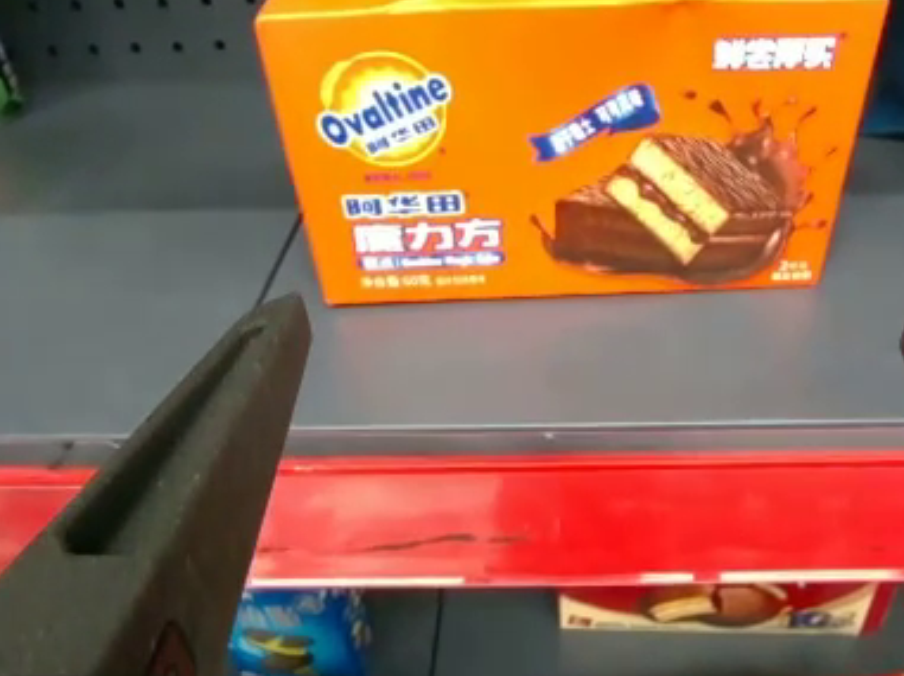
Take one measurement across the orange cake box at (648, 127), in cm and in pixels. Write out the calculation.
Real size ≈ 17.7 cm
Opposite edges: (284, 138), (858, 121)
Size in pixels = √((858 − 284)² + (138 − 121)²) = 574 px
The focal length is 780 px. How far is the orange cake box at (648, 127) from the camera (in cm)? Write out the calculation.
Distance = focal length × real size / size in pixels = 780 × 17.7 / 574 = 24.1 cm
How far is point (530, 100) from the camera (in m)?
0.232
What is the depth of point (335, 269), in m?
0.267
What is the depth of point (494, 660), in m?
0.607
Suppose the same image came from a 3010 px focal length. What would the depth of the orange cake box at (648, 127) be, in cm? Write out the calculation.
Distance = focal length × real size / size in pixels = 3010 × 17.7 / 574 = 92.8 cm
